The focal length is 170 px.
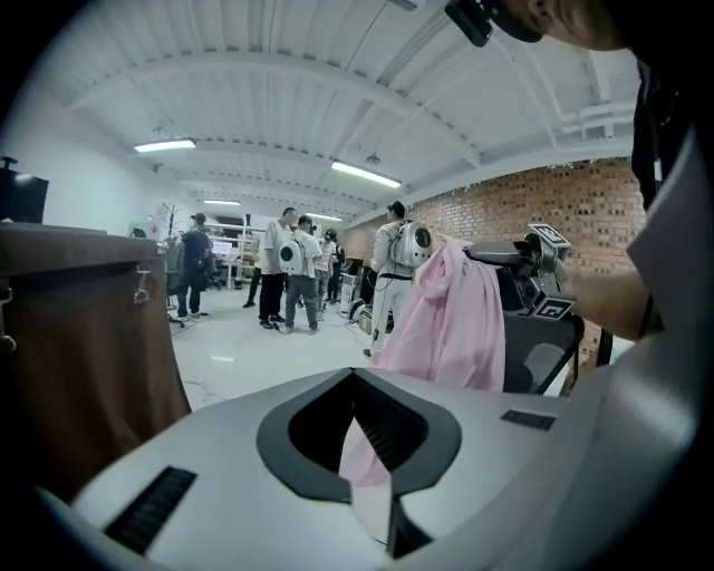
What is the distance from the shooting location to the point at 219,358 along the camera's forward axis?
1336 millimetres

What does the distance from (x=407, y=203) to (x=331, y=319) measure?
9.841 ft

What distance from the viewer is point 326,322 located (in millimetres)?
2889

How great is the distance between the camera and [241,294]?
3.71 meters

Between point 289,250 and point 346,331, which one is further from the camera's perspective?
point 346,331

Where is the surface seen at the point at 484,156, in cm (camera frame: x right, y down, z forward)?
(196.2, -185.2, 177.8)

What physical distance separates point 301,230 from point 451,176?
8.721 feet

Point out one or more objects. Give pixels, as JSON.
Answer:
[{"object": "garment", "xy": [452, 323]}]

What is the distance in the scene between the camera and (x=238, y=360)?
55.13 inches

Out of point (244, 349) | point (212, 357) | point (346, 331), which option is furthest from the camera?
point (346, 331)

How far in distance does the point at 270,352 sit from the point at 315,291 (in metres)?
1.00

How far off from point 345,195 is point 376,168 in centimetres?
177.5

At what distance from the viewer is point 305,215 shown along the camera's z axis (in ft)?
7.16

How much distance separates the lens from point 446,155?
209.3 cm

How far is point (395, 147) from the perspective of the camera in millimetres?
2193

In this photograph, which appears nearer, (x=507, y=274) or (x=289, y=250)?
(x=507, y=274)

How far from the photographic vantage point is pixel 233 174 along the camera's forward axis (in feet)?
10.53

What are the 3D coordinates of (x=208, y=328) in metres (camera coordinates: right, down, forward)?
(-1.992, 0.663, 1.834)
